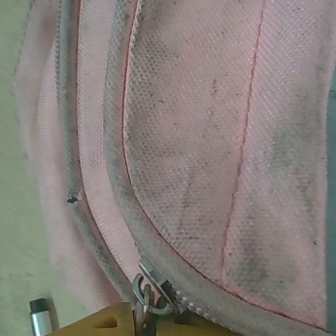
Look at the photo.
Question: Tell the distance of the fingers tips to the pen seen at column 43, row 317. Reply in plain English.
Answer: Distance from the fingertips to the pen seen at column 43, row 317: 14.2 centimeters.

